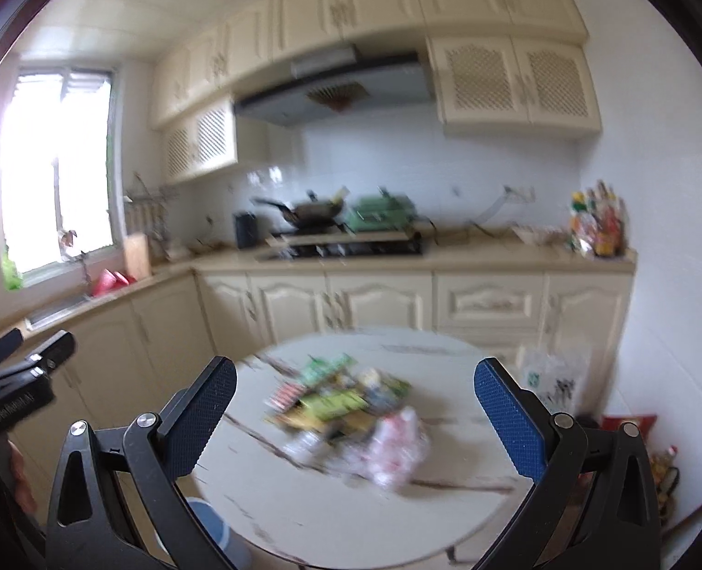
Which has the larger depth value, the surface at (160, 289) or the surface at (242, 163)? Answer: the surface at (242, 163)
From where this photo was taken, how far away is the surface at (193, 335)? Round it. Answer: roughly 128 centimeters
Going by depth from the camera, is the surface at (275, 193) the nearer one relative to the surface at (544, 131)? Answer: no
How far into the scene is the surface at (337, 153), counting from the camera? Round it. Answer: roughly 140 centimeters
